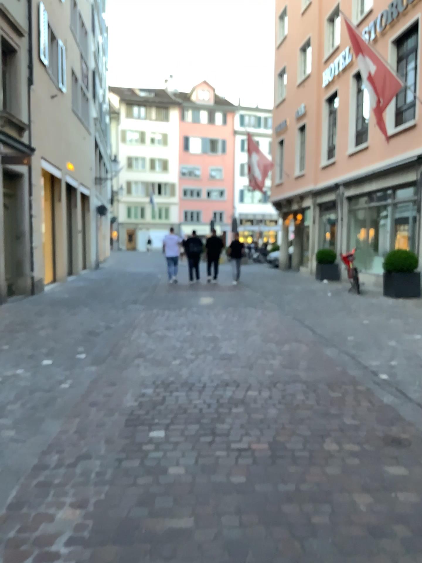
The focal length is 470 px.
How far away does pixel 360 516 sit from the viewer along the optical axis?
7.19ft

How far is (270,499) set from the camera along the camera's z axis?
7.68ft

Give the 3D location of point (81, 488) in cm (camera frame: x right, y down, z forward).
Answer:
(-67, 111, 247)

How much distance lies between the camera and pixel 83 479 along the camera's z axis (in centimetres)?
257

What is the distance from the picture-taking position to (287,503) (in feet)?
7.56

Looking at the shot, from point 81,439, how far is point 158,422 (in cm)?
54

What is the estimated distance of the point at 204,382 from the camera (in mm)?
4270

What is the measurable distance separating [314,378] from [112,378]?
74.6 inches

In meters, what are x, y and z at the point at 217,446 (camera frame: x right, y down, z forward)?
(0.05, 1.06, 2.95)

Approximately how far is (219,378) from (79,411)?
4.42 feet

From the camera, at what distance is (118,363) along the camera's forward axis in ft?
16.3

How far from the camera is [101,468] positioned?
8.82 feet

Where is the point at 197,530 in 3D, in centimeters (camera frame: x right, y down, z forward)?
(-5, 112, 209)

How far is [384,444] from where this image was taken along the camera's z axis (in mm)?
2977

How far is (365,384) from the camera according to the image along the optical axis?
4258mm
